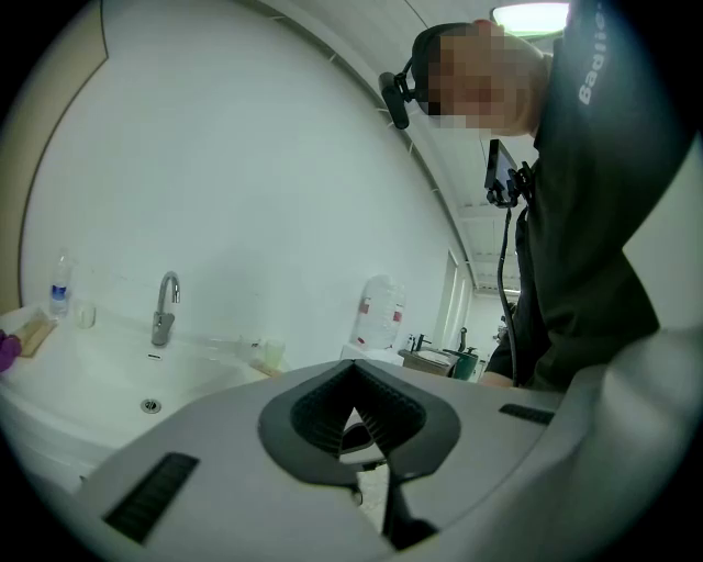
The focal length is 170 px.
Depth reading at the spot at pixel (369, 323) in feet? 3.7
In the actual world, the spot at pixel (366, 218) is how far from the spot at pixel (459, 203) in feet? 7.6
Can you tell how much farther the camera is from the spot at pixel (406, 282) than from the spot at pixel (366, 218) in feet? 1.5
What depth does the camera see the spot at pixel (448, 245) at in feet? 8.2
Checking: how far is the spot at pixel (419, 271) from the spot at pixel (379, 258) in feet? 2.4
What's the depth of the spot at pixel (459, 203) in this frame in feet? 7.7
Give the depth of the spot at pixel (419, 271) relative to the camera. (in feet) 5.7
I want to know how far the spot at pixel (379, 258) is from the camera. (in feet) 4.1
